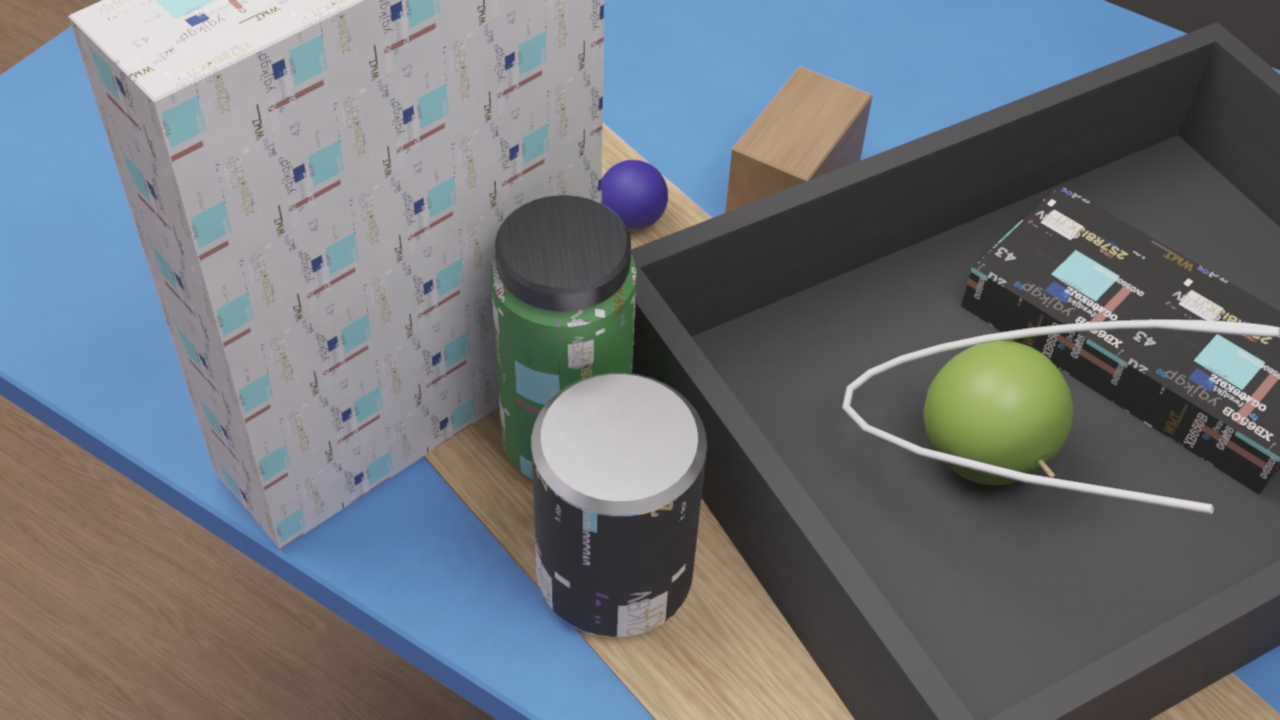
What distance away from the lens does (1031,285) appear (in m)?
0.813

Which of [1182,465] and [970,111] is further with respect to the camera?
[970,111]

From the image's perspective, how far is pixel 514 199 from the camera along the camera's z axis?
27.38 inches

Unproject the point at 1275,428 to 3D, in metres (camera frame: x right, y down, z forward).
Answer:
(0.310, 0.033, 0.758)

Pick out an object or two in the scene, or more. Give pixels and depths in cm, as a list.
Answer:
- ball [635,193]: 84.9 cm
- jar [558,307]: 66.0 cm

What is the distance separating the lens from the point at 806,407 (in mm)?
800

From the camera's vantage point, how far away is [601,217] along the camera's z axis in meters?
0.680

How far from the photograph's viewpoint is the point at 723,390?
2.341 feet

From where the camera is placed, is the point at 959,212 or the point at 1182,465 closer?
the point at 1182,465

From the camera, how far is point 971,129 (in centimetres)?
83.0

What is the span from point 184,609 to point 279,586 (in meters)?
0.088

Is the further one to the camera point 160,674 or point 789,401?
point 160,674

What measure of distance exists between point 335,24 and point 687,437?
0.222 metres

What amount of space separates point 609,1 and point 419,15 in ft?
1.465

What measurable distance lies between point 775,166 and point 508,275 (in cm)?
22.2

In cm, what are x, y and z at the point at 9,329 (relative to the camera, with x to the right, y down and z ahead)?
(-33.4, -1.6, 82.4)

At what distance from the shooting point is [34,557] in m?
1.472

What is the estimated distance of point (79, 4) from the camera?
78.22 inches
